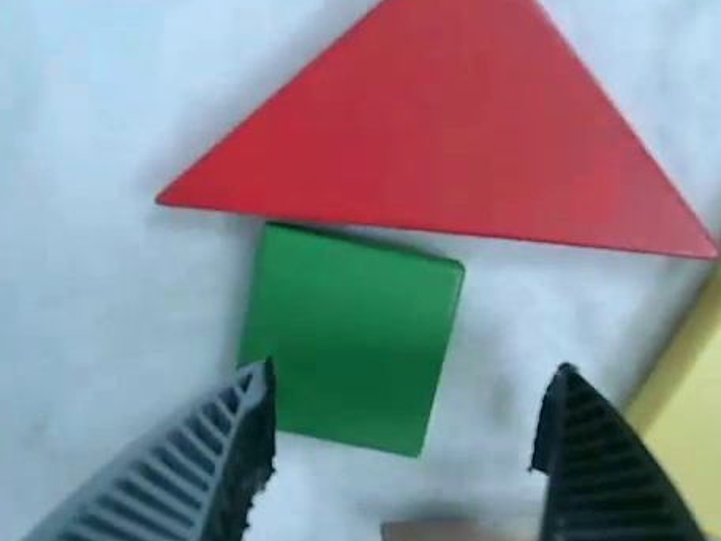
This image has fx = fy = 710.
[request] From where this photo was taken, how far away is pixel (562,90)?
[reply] That's 11.4 cm.
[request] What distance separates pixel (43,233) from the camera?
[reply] Maybe 12.5 cm.
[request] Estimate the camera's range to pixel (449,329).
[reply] Close to 12.2 cm.
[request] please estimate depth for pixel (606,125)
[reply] About 11.5 cm.
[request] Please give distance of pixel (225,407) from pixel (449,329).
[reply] 4.1 cm
